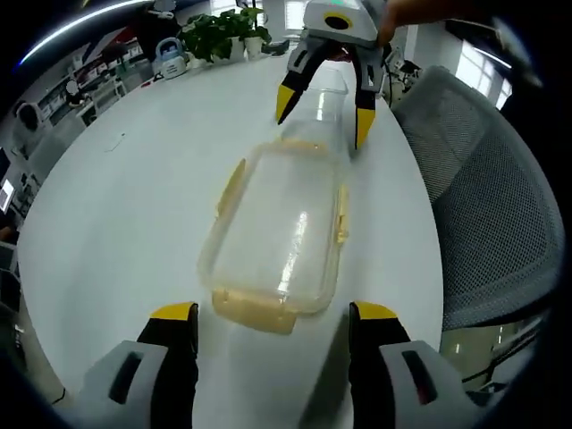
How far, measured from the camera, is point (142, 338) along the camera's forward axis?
0.180 feet

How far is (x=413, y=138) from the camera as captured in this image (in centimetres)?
28.6

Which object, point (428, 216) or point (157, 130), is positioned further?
point (157, 130)

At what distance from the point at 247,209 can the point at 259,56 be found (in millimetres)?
818

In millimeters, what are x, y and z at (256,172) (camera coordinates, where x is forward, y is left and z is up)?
(203, 27, 47)

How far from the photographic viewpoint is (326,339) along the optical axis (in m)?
0.114

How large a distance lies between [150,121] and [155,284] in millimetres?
373

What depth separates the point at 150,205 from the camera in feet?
0.599

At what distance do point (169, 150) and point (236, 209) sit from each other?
0.552ft

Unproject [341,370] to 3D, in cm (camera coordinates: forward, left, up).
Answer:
(9.9, -4.4, -11.3)

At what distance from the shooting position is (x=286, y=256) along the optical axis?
0.496ft

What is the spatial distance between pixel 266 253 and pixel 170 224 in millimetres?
104

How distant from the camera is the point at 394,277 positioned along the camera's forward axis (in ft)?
0.450

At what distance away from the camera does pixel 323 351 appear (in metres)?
0.109

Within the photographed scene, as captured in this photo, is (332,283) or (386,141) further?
(386,141)

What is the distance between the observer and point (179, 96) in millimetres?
387

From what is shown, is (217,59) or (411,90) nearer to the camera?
(411,90)

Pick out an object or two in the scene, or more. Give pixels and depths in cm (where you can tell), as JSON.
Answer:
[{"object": "clear plastic food container", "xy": [276, 228]}, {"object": "grey mesh chair", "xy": [486, 196]}, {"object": "white table", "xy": [125, 206], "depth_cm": 18.3}]
